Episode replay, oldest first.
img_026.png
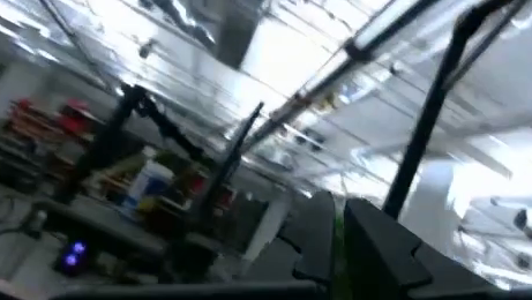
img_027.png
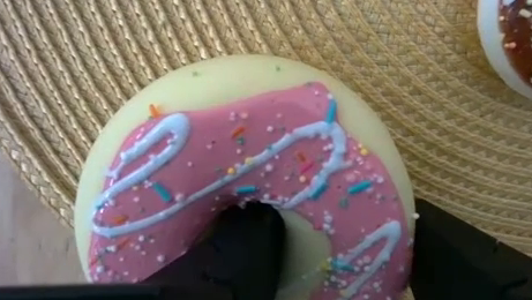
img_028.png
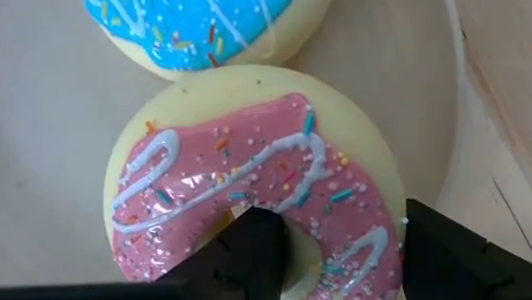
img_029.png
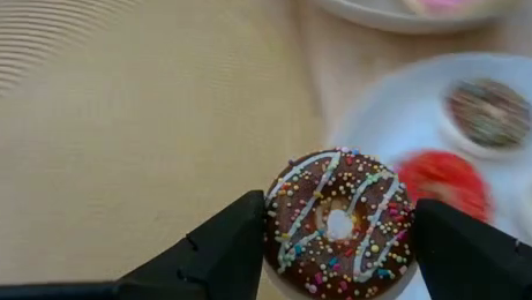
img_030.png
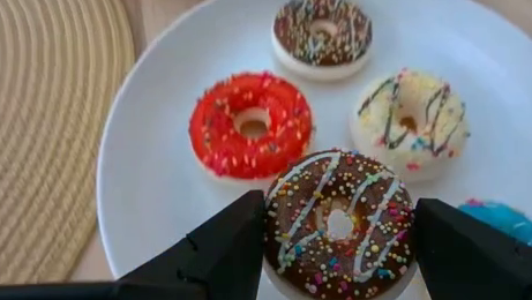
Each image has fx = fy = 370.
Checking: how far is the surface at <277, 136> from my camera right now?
~0.14 meters
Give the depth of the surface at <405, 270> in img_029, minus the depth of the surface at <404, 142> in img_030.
-0.04 meters
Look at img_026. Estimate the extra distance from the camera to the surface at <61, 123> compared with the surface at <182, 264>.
~3.61 meters
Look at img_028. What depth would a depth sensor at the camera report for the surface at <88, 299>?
~0.04 meters
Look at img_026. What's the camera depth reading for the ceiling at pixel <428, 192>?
~3.34 meters
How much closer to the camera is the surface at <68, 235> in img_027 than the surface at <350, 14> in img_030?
0.06 meters
